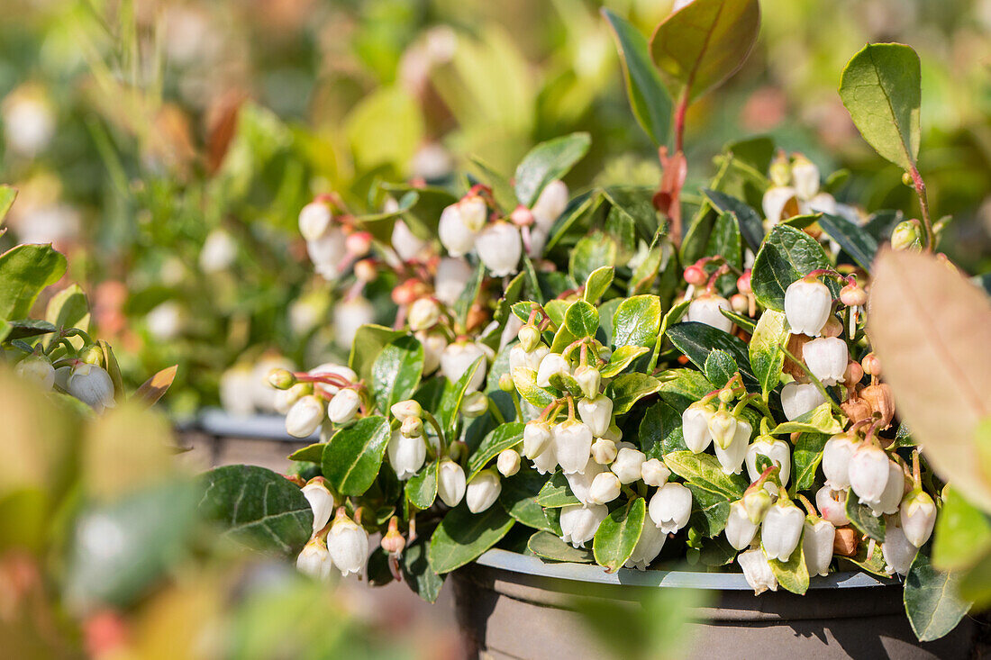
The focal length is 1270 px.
Between the green glossy leaf near (x=641, y=80) and the flower bud near (x=348, y=544), the one that comes first in depth is the flower bud.
Between the spot at (x=918, y=373) and the dark plastic pot near (x=722, y=629), the one that comes first in depth is the spot at (x=918, y=373).
The z-distance from the camera to the pot rim near (x=659, y=578) is 0.237 m.
The distance between the lens and the spot at (x=594, y=530) is 0.242 m.
The estimated depth of the spot at (x=893, y=119) from the camera is 0.251 m.
The scene depth at the spot at (x=777, y=516) is 0.227 m.
